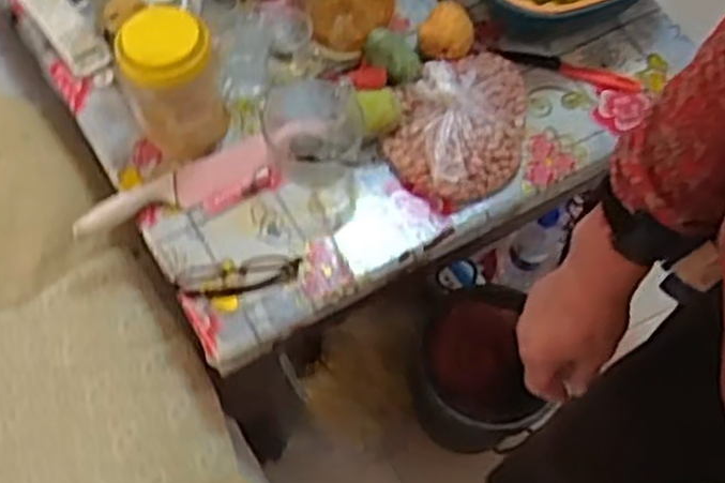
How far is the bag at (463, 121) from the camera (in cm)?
95.0
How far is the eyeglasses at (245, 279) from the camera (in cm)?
88.9
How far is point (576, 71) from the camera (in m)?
1.010
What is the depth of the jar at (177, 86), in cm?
89.4
